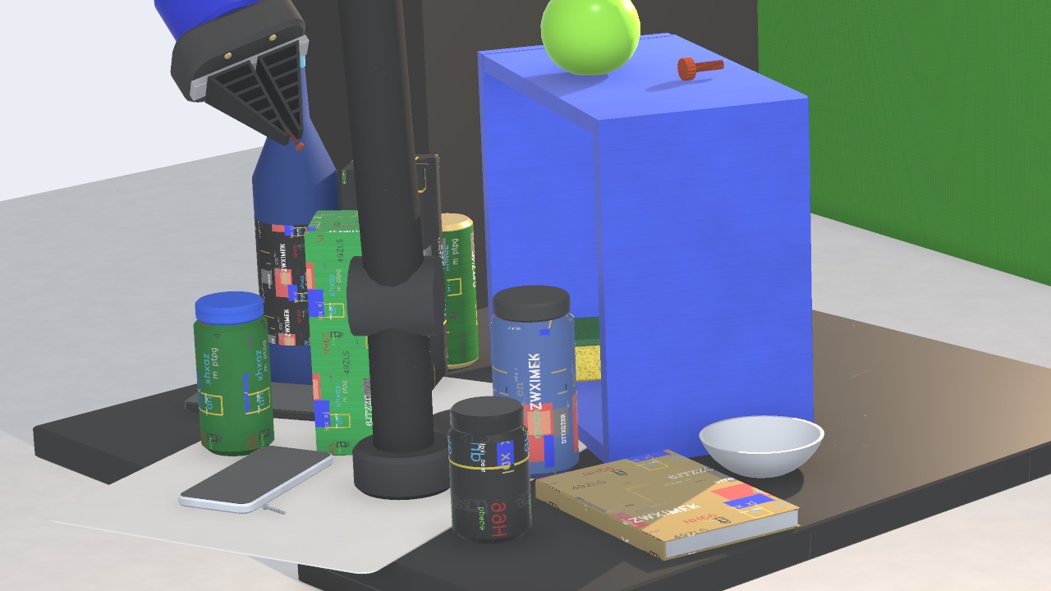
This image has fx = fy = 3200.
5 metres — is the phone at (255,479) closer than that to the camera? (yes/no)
Yes.
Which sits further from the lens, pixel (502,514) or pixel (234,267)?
pixel (234,267)
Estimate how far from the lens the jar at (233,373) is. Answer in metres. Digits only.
2.64
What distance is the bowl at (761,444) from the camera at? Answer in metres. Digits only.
2.61
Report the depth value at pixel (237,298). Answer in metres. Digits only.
2.66
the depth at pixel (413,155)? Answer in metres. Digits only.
2.47
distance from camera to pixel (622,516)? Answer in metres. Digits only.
2.44
